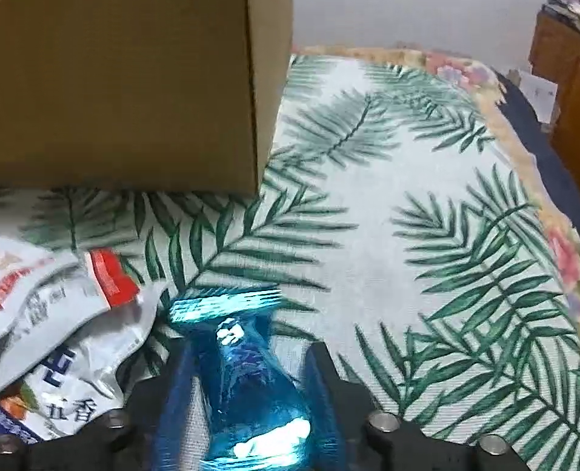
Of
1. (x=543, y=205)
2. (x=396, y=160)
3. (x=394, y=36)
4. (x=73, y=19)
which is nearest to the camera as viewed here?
(x=73, y=19)

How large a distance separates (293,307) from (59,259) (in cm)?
9.9

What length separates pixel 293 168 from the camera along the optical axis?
8.19 inches

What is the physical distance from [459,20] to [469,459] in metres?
2.140

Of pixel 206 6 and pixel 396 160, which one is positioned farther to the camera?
pixel 396 160

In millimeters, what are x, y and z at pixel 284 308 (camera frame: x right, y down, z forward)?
(-2, 29, 144)

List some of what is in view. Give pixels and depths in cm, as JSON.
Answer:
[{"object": "shiny blue wrapped snack", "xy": [250, 396], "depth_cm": 10.5}]

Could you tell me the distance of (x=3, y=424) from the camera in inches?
3.53

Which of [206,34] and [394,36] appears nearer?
[206,34]

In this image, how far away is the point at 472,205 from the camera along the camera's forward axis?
0.630ft

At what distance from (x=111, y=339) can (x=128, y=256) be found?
2.29 inches

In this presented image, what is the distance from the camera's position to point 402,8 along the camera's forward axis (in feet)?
5.322

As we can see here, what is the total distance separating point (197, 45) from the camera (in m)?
0.129

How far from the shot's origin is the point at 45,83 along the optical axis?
0.139 metres

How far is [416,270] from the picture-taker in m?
0.159

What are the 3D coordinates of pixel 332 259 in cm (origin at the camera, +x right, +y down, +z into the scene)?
(1.9, 1.0, 16.3)

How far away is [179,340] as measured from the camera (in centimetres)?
11.0

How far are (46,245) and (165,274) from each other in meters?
0.073
